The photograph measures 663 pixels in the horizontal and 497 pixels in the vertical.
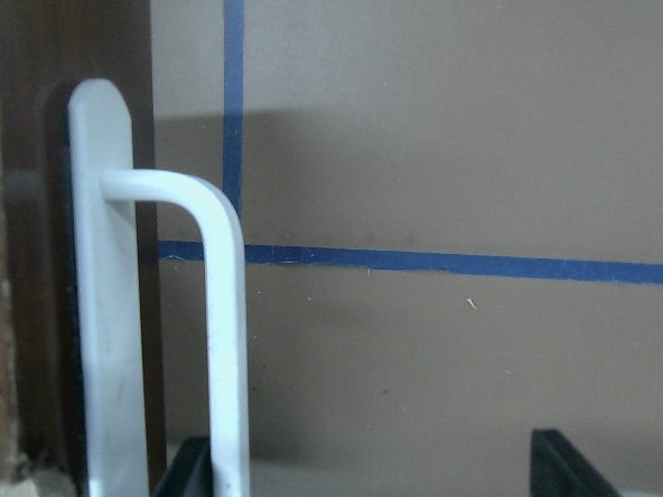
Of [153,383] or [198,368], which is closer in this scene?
[153,383]

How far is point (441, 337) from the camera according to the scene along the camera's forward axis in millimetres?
261

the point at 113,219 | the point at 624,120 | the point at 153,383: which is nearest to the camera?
the point at 113,219

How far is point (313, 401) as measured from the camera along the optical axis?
273 mm

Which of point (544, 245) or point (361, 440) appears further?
point (361, 440)

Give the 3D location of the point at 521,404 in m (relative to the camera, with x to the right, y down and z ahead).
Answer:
(0.095, 0.078, 0.258)

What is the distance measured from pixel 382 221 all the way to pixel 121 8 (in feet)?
0.50

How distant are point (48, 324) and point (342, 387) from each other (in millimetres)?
176

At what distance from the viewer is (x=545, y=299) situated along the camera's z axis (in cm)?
25.2

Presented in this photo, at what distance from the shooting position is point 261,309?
0.893 ft

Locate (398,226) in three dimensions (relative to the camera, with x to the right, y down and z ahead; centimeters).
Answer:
(3.3, -1.1, 25.9)

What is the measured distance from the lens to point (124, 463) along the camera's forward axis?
5.42 inches

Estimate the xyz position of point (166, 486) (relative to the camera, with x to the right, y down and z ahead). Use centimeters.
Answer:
(-3.7, 5.4, 11.7)

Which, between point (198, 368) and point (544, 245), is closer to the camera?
point (544, 245)

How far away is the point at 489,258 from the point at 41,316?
0.20 metres

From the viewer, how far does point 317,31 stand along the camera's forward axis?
0.26 meters

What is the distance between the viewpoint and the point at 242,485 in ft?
0.45

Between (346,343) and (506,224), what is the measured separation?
0.10 m

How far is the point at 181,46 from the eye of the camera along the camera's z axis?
0.27 m

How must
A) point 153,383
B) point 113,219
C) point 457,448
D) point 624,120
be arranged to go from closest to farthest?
point 113,219
point 153,383
point 624,120
point 457,448

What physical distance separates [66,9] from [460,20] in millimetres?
183

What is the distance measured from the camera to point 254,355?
27.5 cm

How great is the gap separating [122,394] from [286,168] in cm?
15.5
